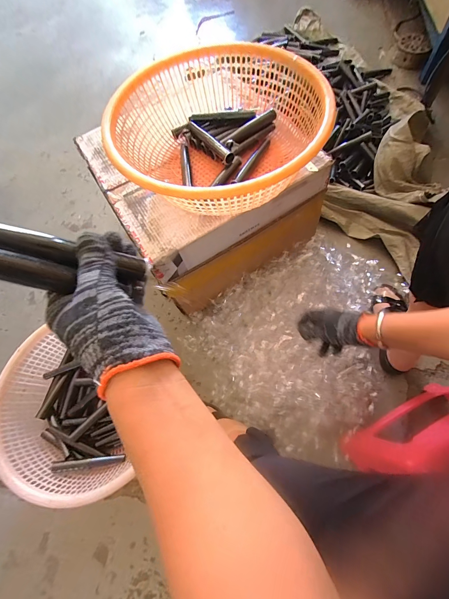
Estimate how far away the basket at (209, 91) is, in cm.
53.4
